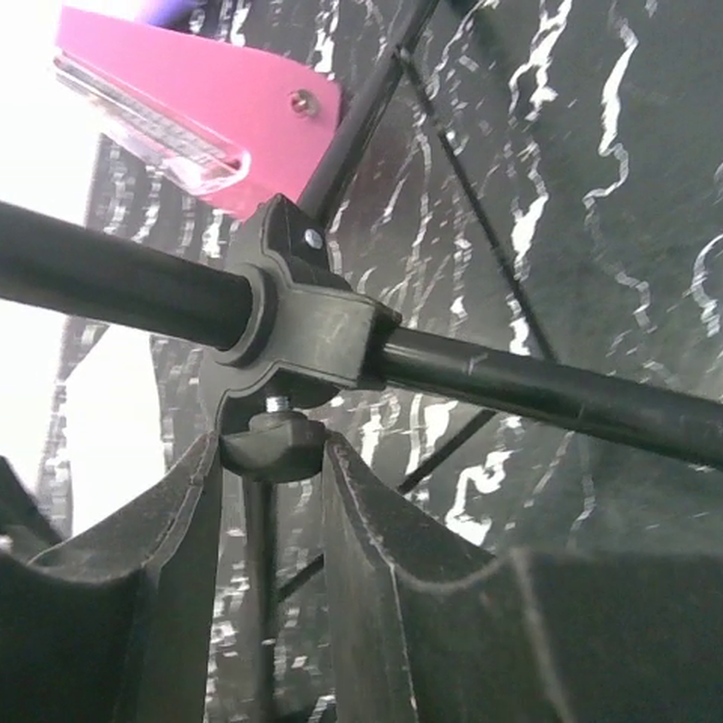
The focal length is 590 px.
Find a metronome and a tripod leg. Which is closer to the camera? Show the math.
Metronome: at (234, 121), depth ≈ 39.0 cm
Tripod leg: at (259, 543), depth ≈ 21.4 cm
Compare the depths: 21.4 < 39.0
Closer to the camera: tripod leg
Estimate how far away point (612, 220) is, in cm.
26.3
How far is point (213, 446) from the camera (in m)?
0.129
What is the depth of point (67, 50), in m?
0.338
